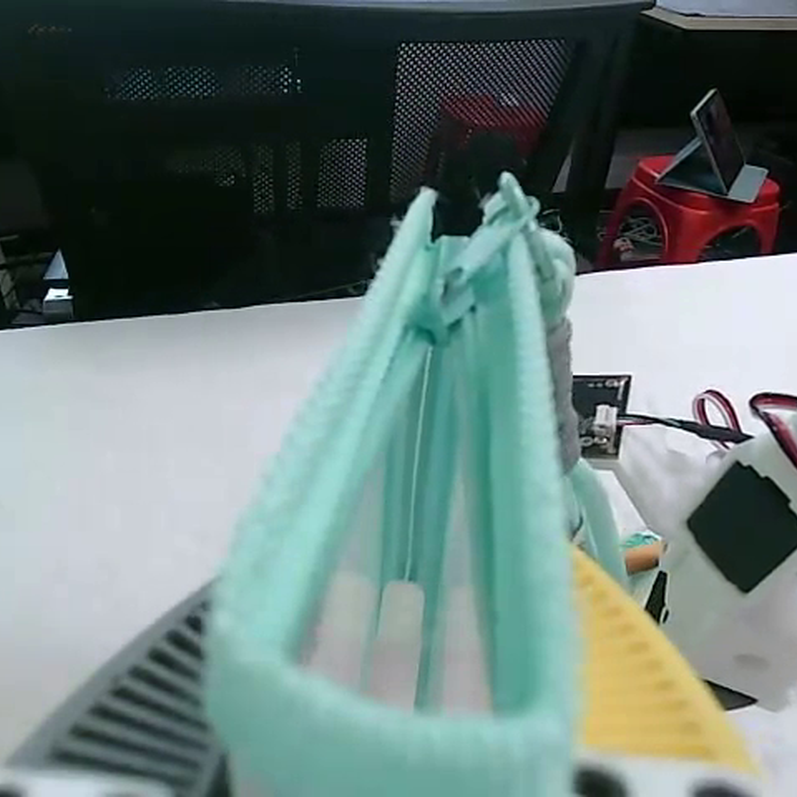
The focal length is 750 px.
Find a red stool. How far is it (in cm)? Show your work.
Location: (689, 216)
Edges: (613, 213), (777, 203)
Size in the image = sqrt((777 - 613)**2 + (213 - 203)**2) = 164 px
Actual size ~ 33.6 cm
Depth = focal length * actual size / size in the image = 750 * 33.6 / 164 = 153.7 cm
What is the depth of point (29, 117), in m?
0.573
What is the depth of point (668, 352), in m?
0.496
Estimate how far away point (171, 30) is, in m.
0.512
